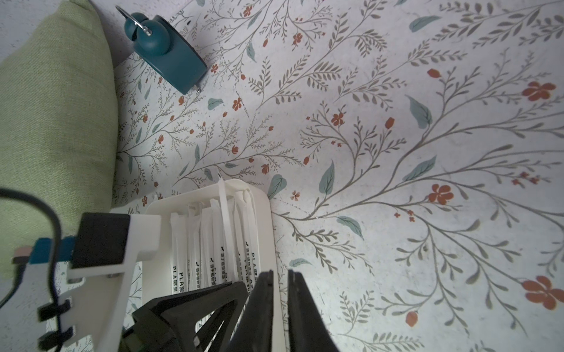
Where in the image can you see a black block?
(100, 241)

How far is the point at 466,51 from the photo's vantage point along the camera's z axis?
6.41 inches

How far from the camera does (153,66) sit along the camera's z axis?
0.843 ft

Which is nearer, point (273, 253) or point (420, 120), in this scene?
point (420, 120)

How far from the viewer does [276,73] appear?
25.1cm

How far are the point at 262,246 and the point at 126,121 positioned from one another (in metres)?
0.418

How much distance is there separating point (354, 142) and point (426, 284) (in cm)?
12.4

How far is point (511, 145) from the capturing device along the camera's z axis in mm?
143

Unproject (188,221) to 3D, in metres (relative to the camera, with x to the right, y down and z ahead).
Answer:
(-0.125, 0.063, 0.271)

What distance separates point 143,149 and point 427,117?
435 millimetres

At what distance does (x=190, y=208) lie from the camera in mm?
266

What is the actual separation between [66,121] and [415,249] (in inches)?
19.06

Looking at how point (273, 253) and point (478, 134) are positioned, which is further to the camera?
point (273, 253)

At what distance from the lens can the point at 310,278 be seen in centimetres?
19.7

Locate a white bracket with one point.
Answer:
(112,293)

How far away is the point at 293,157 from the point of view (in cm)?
22.4

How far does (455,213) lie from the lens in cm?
15.2

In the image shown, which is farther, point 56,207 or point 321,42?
point 56,207

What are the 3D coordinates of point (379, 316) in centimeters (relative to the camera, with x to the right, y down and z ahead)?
(8.5, 11.4, 16.7)

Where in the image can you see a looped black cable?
[46,210]
